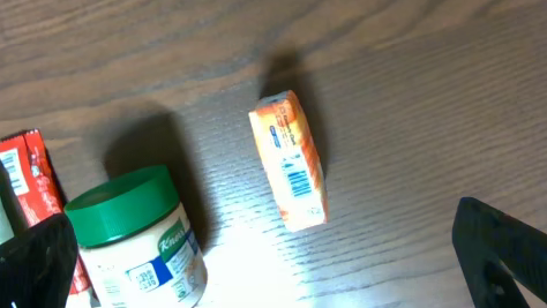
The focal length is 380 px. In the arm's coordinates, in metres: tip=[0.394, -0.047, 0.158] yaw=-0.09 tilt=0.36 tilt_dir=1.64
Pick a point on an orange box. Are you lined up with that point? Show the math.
Orange box: at (283, 136)
Spot straight below the gripper: (268, 149)
Error right in the image ~ 0.008 m
Error up in the image ~ 0.008 m
Image right, in the arm's axes = (cos(yaw), sin(yaw)) = (cos(-0.09), sin(-0.09)) = (0.996, -0.090)
Image up, in the arm's axes = (-sin(yaw), cos(yaw)) = (0.090, 0.996)
Move = error right * image right + error up * image up = 0.008 * (0.996, -0.090) + 0.008 * (0.090, 0.996) = (0.009, 0.007) m
New position = tip + move = (0.394, -0.047) + (0.009, 0.007) = (0.403, -0.040) m
Length of the move = sqrt(0.009**2 + 0.007**2) = 0.011 m
Lined up (within 0.02 m)? 0.011 < 0.02, so yes
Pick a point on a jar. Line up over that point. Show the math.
Jar: at (139, 248)
Spot straight below the gripper: (268, 149)
Error right in the image ~ -0.071 m
Error up in the image ~ -0.056 m
Image right, in the arm's axes = (cos(yaw), sin(yaw)) = (cos(-0.09), sin(-0.09)) = (0.996, -0.090)
Image up, in the arm's axes = (-sin(yaw), cos(yaw)) = (0.090, 0.996)
Move = error right * image right + error up * image up = -0.071 * (0.996, -0.090) + (-0.056) * (0.090, 0.996) = (-0.076, -0.049) m
New position = tip + move = (0.394, -0.047) + (-0.076, -0.049) = (0.318, -0.096) m
Length of the move = sqrt((-0.076)**2 + (-0.049)**2) = 0.090 m
Lined up before moving (within 0.02 m)? 0.090 >= 0.02, so no
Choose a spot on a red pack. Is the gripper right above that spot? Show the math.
Red pack: at (21, 149)
Spot straight below the gripper: (268, 149)
Error right in the image ~ -0.180 m
Error up in the image ~ -0.012 m
Image right, in the arm's axes = (cos(yaw), sin(yaw)) = (cos(-0.09), sin(-0.09)) = (0.996, -0.090)
Image up, in the arm's axes = (-sin(yaw), cos(yaw)) = (0.090, 0.996)
Move = error right * image right + error up * image up = -0.180 * (0.996, -0.090) + (-0.012) * (0.090, 0.996) = (-0.180, 0.004) m
New position = tip + move = (0.394, -0.047) + (-0.180, 0.004) = (0.214, -0.043) m
Length of the move = sqrt((-0.180)**2 + 0.004**2) = 0.180 m
Lined up (within 0.02 m)? 0.180 >= 0.02, so no
